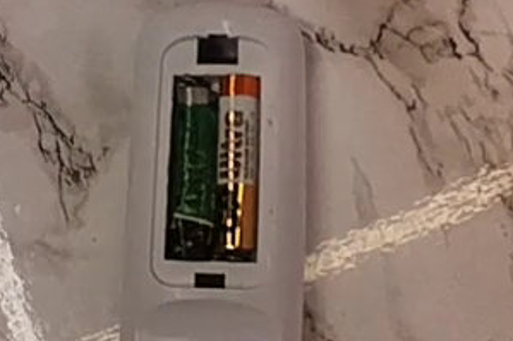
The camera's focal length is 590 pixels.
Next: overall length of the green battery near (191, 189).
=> 4.3 cm
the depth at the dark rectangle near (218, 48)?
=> 14.6 cm
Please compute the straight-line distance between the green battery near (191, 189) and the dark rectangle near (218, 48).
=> 3.6 cm
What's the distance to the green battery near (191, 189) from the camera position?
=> 13.9 cm
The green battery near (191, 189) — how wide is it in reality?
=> 1.1 cm
